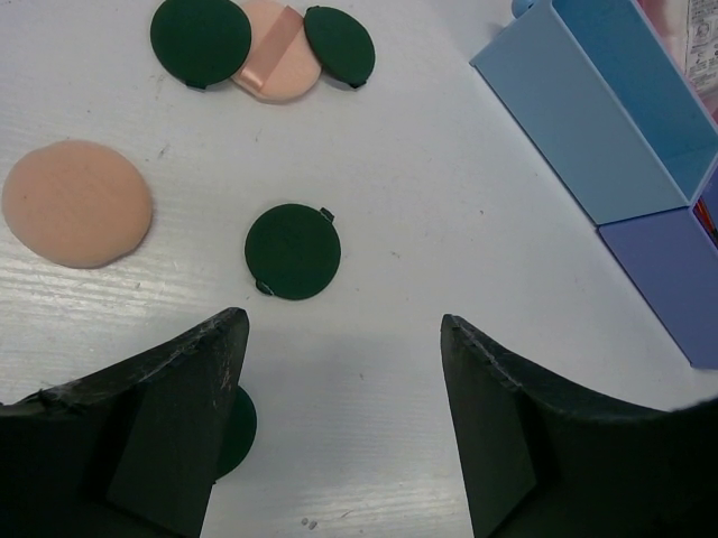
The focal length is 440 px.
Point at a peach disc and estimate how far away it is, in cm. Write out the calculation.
Position in the image: (76, 203)
Edges: (49, 260), (106, 147)
Apparent size = sqrt((106 - 49)^2 + (260 - 147)^2) = 127 px
Physical size ≈ 5.8 cm
Depth = focal length * physical size / apparent size = 440 * 5.8 / 127 = 20.1 cm
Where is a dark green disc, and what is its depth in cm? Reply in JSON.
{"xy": [293, 250], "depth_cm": 24.2}
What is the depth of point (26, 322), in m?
0.194
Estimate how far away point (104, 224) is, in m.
0.203
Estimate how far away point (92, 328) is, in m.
0.204
